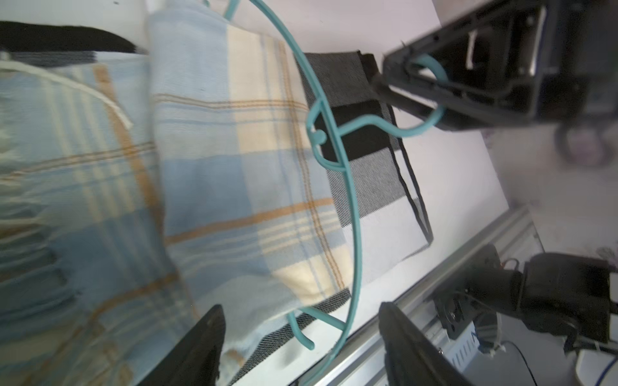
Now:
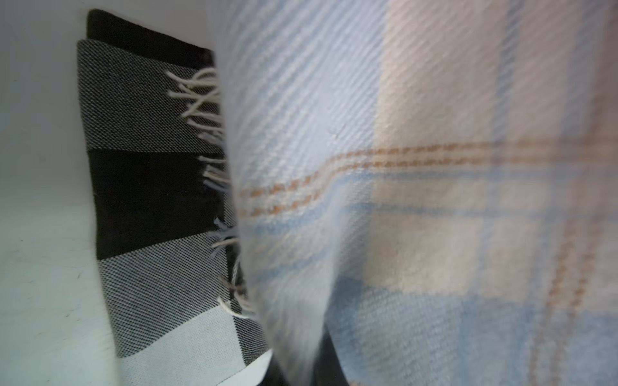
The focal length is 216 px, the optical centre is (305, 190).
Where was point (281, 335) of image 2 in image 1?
moved
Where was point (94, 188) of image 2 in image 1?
out of view
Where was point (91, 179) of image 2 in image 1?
out of view
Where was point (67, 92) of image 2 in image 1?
out of view
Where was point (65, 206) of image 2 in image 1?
out of view
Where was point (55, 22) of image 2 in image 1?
out of view
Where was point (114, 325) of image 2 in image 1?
out of view
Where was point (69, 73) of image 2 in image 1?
out of view
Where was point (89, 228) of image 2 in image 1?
out of view
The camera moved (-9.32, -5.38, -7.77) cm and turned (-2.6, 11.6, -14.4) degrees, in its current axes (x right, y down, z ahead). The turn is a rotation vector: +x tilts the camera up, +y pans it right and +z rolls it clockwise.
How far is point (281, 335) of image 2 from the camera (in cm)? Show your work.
In image 1: it moved, so can't triangulate
Estimated depth ≈ 7.0 cm
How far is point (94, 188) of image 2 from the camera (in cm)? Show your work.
In image 1: out of view, so can't triangulate
Estimated depth ≈ 16.1 cm
